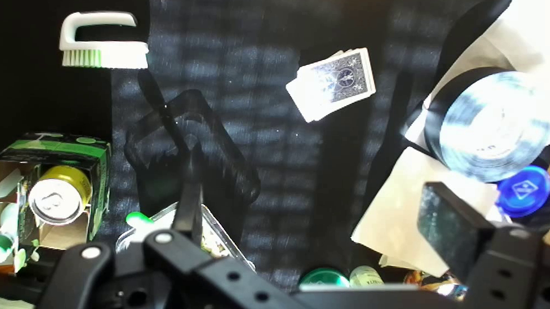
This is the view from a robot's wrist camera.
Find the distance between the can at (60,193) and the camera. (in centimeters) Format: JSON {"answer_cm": 43.0}
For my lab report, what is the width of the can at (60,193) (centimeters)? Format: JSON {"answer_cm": 5.6}
